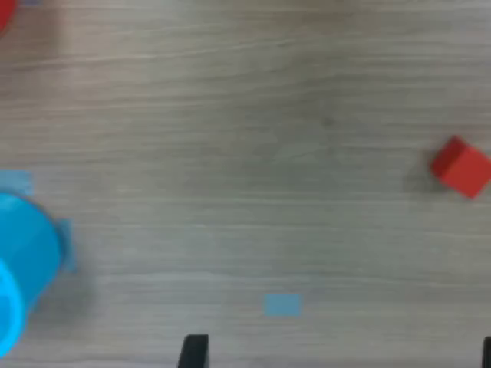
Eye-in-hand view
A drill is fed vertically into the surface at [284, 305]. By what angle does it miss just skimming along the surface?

90°

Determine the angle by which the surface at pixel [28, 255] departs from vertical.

7°

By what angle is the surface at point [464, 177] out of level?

0°

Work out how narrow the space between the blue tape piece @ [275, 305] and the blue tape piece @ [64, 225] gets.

143 mm

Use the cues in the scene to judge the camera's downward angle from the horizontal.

69°

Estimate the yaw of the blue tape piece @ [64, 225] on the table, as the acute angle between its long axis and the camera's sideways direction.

89°

